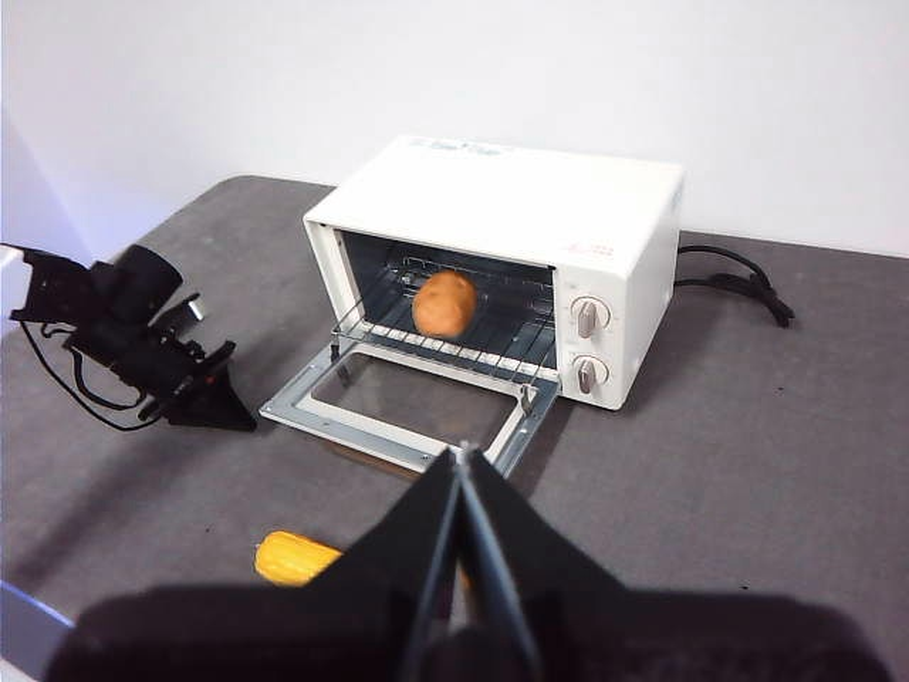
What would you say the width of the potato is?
0.067 m.

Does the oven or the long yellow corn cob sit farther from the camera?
The oven.

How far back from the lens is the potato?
0.682 m.

